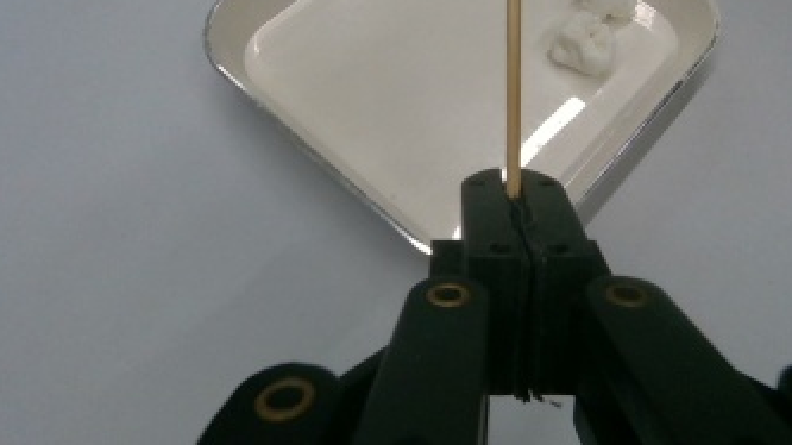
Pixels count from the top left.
* **the shallow white tray camera depth:** 20.7 centimetres.
* **the small white crumb @ (581, 51) breadth:** 2.1 centimetres.
* **dist the small white crumb @ (581, 51) to the shallow white tray @ (355, 34):** 8.9 centimetres.
